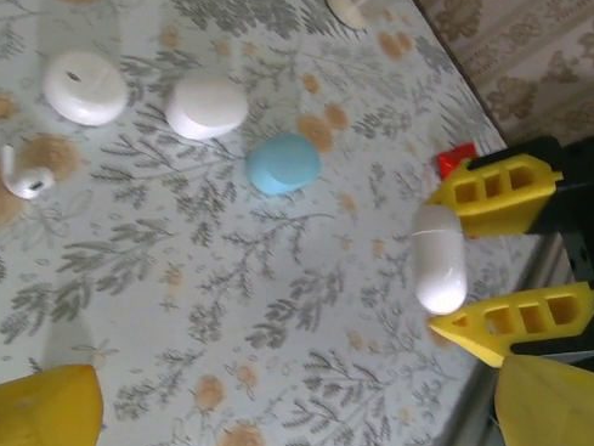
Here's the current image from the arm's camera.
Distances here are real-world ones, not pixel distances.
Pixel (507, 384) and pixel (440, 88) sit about 56.2 cm from each other.
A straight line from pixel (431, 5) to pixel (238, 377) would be 62.7 cm long.
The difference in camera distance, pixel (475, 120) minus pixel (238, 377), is 34.2 cm.
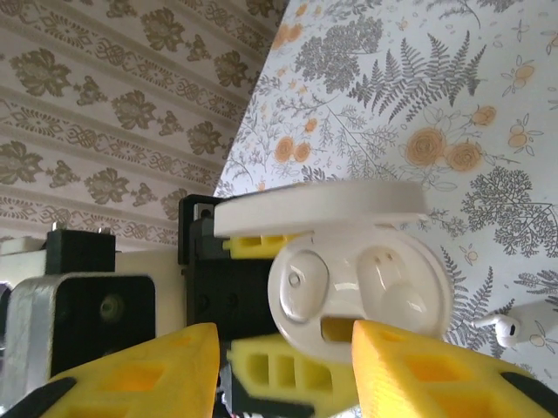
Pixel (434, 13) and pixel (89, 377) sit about 43.7 cm from each other.
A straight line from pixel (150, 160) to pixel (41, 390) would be 60.9 cm long.
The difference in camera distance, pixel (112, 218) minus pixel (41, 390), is 55.9 cm.
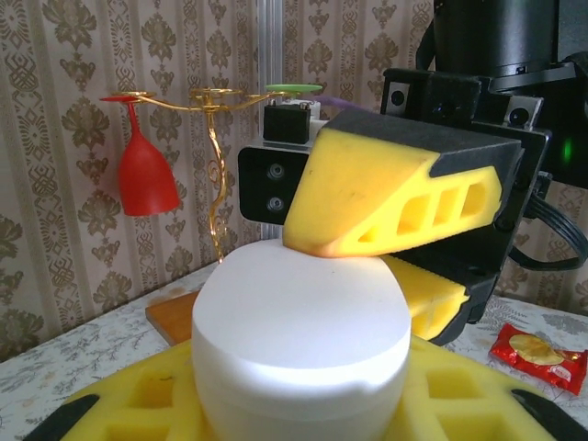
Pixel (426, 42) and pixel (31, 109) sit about 48.7 cm from each other.
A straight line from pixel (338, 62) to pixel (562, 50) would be 62.8 cm long.
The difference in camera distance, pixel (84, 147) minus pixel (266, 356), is 46.6 cm.
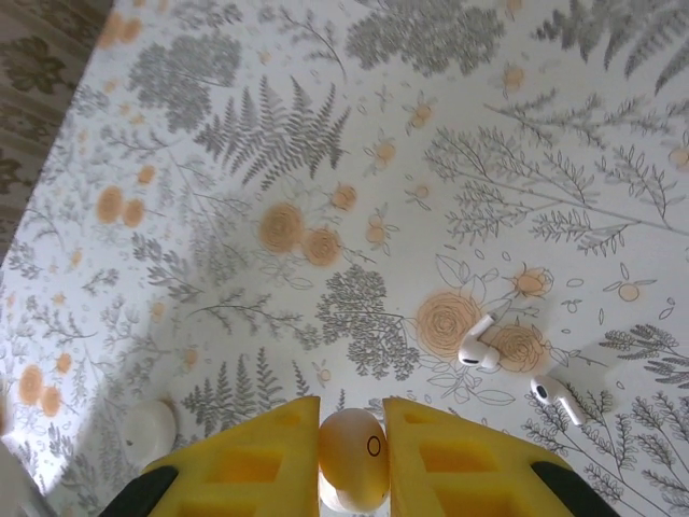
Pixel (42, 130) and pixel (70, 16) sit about 14.9 cm from each other.
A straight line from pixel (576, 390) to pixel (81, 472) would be 41.2 cm long.
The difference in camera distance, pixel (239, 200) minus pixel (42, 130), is -19.9 cm.
